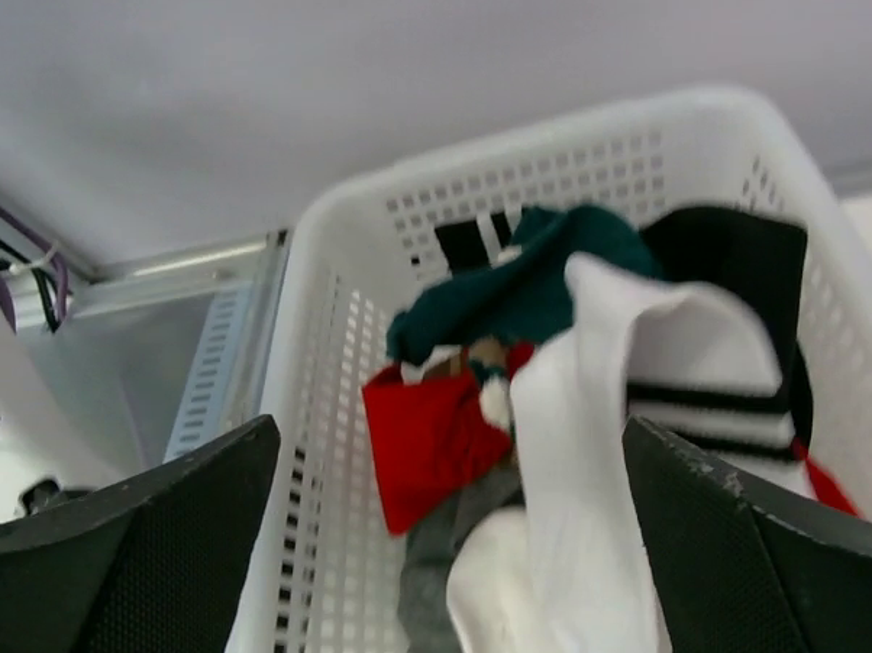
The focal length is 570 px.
<question>Is the large white garment at [693, 336] located at the right of the gripper, in this picture?</question>
<answer>Yes.</answer>
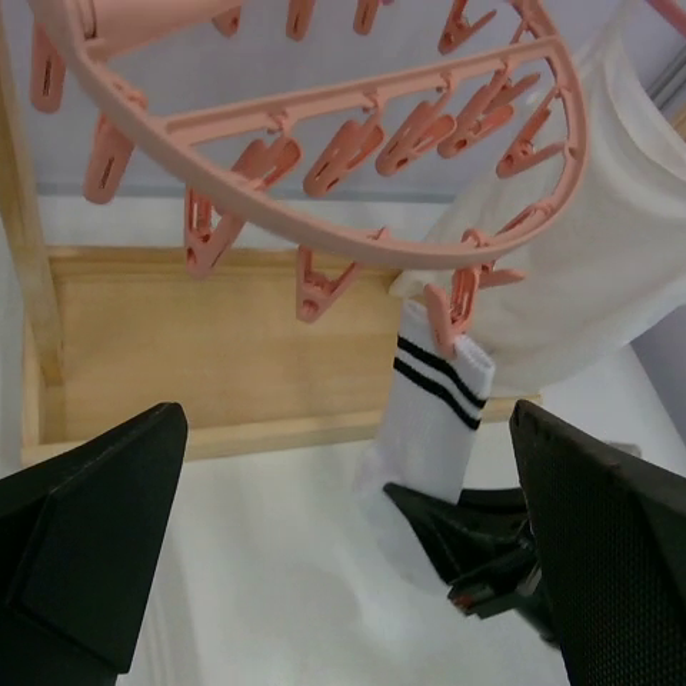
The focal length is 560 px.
<question>Is the white sock at [419, 450] located at the right of the gripper, in this picture?</question>
<answer>Yes.</answer>
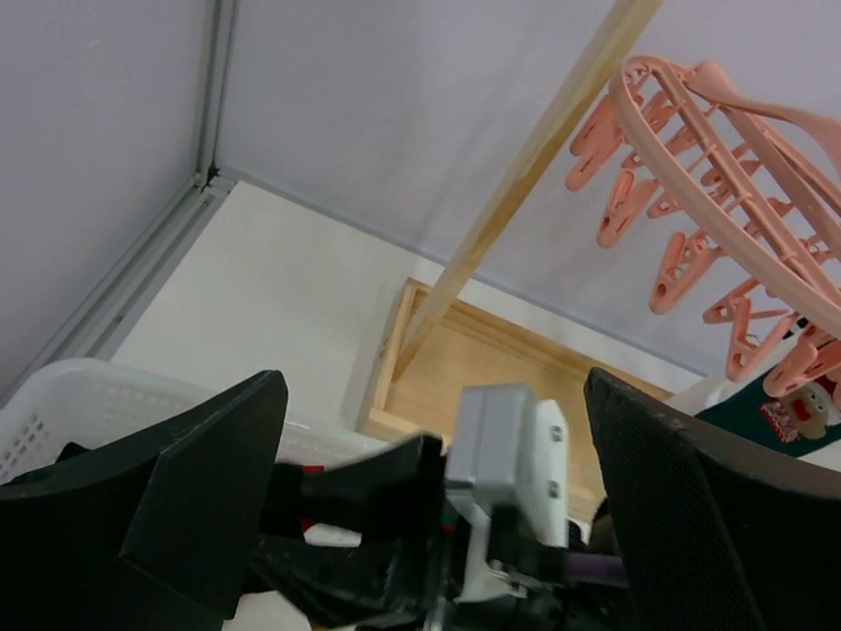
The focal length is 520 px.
<question>Is the white basket at [86, 401] located at the right of the gripper, in this picture?</question>
<answer>No.</answer>
